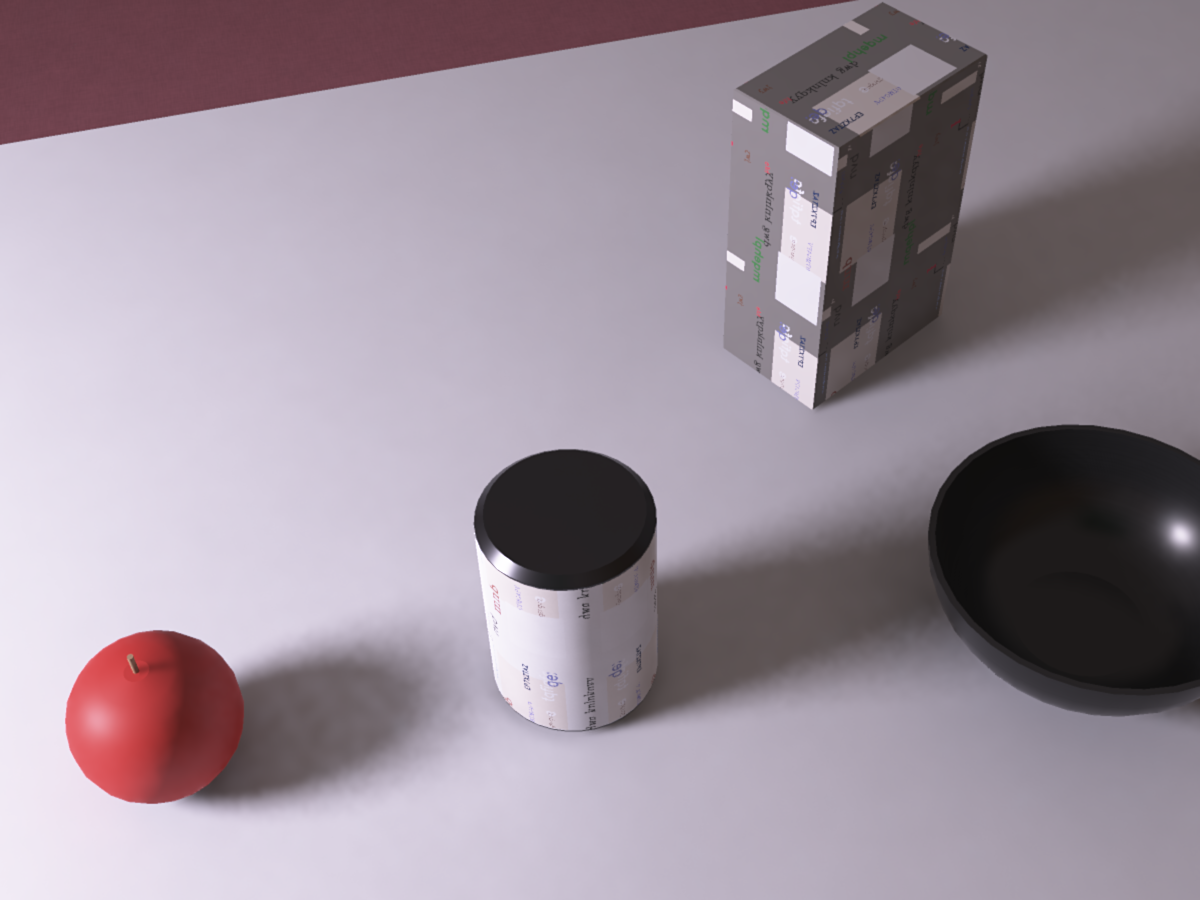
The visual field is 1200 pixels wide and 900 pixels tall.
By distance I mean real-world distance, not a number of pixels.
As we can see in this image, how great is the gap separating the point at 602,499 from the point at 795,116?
20.6 cm

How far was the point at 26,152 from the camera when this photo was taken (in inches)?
38.79

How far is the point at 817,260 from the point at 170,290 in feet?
1.241

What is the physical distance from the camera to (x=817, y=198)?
720 millimetres

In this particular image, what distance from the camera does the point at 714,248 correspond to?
0.904m

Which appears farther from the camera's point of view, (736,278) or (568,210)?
(568,210)

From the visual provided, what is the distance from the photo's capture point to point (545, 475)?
64.3cm

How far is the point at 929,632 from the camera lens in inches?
28.27

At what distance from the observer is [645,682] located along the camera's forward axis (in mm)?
686

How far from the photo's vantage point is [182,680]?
0.636 metres

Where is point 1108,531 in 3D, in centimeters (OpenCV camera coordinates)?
(23.9, 3.8, 73.8)

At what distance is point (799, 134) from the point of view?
2.317ft

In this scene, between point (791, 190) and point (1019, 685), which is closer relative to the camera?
point (1019, 685)

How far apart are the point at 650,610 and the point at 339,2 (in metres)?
1.761

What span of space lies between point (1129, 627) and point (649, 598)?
230mm

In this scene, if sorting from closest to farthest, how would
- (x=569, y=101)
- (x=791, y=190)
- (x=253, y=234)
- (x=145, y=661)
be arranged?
(x=145, y=661) → (x=791, y=190) → (x=253, y=234) → (x=569, y=101)

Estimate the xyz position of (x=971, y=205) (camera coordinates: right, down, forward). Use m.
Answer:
(0.219, -0.144, 0.923)
